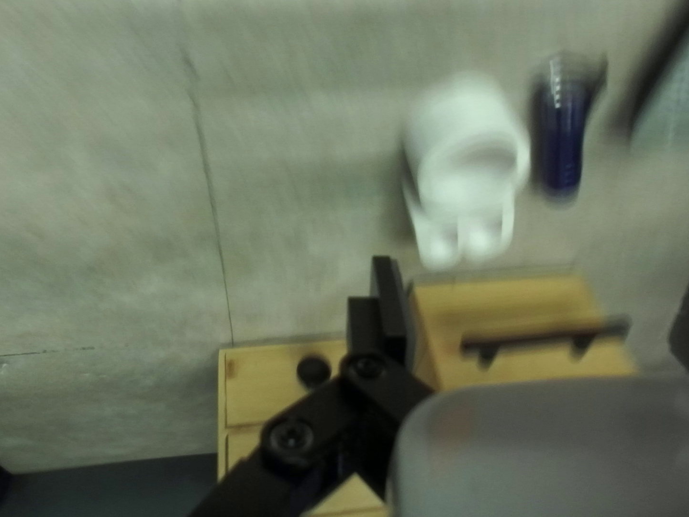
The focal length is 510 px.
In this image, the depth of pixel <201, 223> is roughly 352 mm.
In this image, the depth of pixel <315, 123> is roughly 305 mm.
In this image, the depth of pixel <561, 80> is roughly 312 mm.
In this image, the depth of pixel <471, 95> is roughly 292 mm.
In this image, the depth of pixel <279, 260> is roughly 397 mm.
